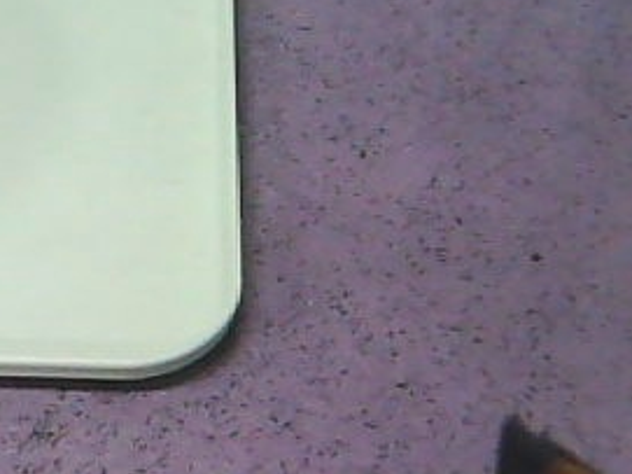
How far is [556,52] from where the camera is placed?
0.464m

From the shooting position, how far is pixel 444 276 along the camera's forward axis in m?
0.370

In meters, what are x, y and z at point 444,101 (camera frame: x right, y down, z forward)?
(0.046, -0.050, 0.436)

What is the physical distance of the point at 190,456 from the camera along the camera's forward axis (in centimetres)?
31.1

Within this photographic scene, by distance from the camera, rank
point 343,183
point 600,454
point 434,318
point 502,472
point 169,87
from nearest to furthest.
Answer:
point 502,472 → point 600,454 → point 434,318 → point 343,183 → point 169,87

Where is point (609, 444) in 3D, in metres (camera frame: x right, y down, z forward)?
(0.078, 0.056, 0.330)

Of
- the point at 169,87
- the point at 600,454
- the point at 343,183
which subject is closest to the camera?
the point at 600,454

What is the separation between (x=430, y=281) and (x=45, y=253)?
0.397 ft

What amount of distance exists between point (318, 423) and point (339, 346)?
0.096ft

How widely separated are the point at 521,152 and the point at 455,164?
2.4cm

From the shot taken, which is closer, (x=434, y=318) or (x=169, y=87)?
(x=434, y=318)

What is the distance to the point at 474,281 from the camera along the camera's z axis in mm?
369

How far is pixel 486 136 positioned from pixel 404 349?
0.108 metres

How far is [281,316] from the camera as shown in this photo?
13.79 inches

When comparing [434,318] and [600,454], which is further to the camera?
[434,318]

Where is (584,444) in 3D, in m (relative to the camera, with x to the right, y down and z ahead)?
(0.072, 0.056, 0.329)

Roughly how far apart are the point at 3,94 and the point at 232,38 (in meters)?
0.090

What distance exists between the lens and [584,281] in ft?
1.228

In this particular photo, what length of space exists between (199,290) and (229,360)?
2.7 cm

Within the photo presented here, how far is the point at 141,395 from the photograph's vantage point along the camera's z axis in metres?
0.323

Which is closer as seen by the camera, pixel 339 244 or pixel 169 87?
pixel 339 244

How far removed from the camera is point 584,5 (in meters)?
0.490

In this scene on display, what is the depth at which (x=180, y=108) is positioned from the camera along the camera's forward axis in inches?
16.34
